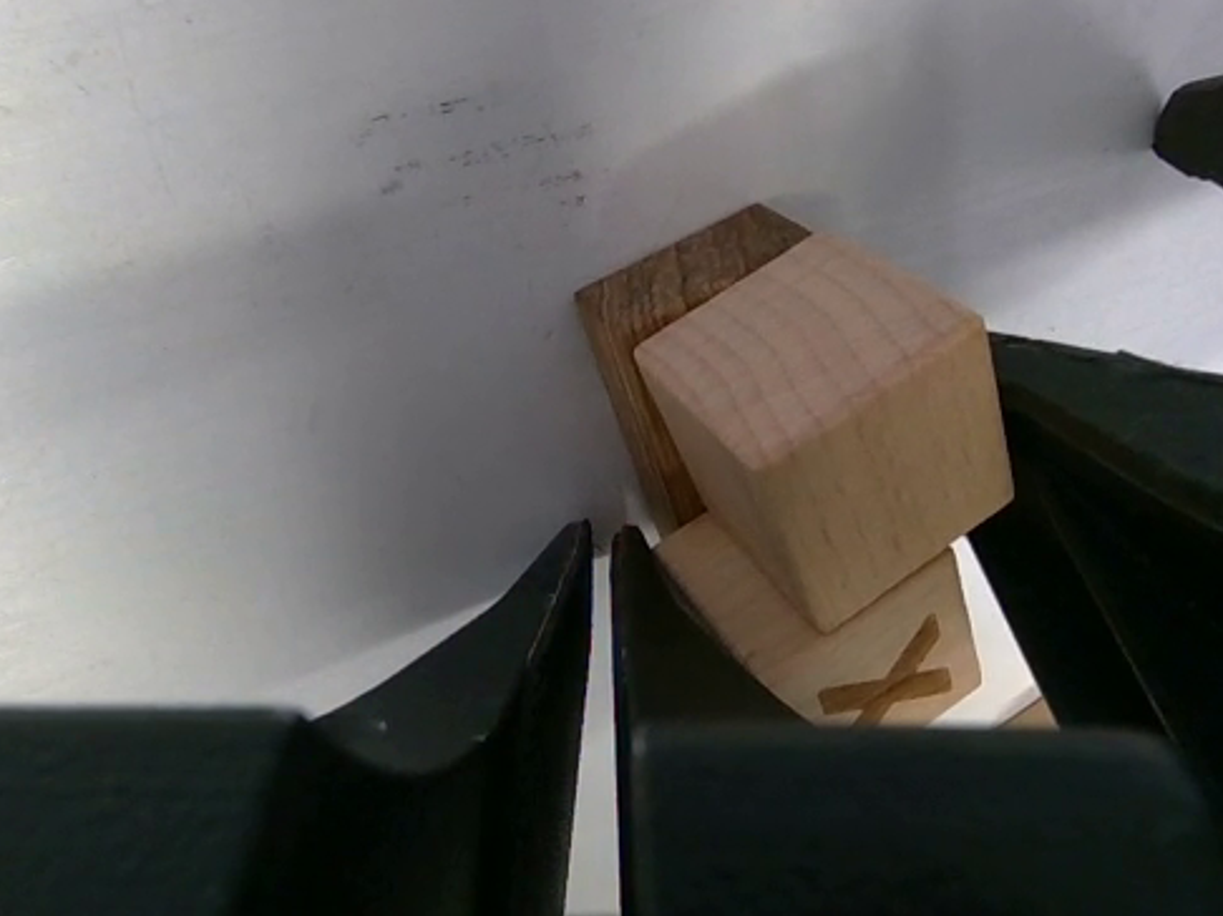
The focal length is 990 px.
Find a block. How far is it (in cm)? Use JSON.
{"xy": [826, 393], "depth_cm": 10.3}
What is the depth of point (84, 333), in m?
0.107
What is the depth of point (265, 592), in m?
0.132
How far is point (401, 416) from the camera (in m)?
0.129
